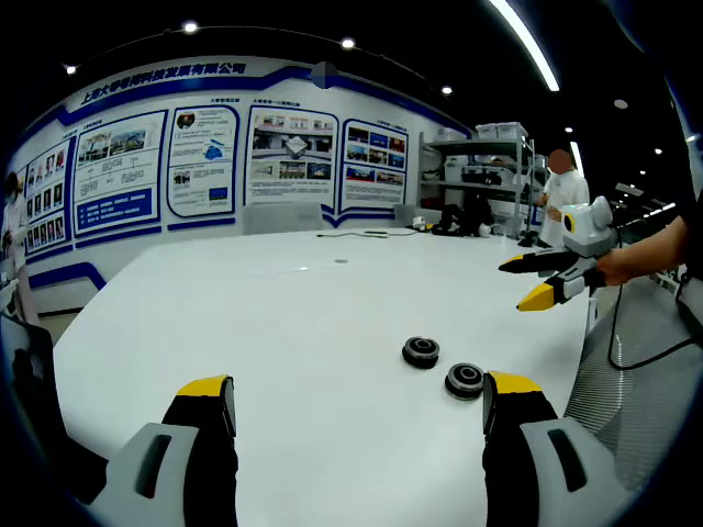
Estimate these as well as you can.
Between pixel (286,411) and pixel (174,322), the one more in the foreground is pixel (286,411).
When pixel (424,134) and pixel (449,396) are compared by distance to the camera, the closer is pixel (449,396).
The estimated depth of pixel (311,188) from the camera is 220.4 cm.
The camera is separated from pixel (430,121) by 265.1 cm.
